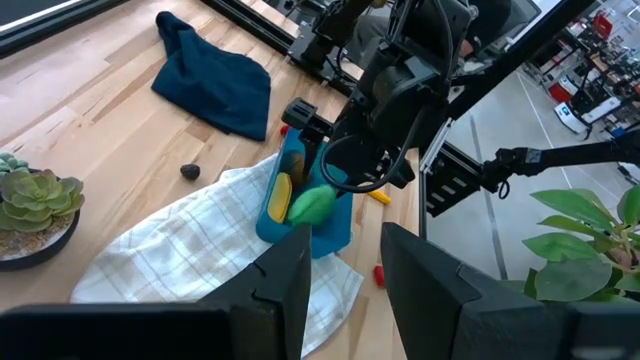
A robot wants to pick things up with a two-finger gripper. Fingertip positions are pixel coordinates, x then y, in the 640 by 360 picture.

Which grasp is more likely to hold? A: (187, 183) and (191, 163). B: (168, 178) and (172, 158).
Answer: A

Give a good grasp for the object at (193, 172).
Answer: [[185, 160], [196, 185]]

